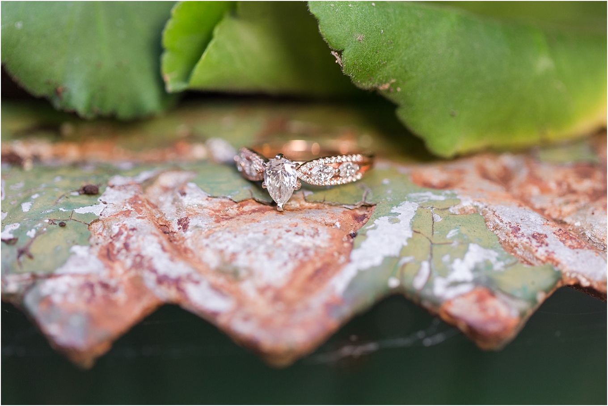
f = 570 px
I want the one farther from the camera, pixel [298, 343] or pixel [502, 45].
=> pixel [502, 45]
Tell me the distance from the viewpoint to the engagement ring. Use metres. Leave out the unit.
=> 0.085
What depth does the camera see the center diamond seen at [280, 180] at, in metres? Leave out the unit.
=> 0.082
